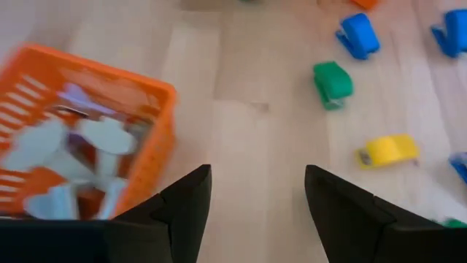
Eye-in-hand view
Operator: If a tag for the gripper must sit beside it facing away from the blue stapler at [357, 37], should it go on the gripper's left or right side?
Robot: left
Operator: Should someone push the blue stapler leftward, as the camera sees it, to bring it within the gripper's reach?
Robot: yes
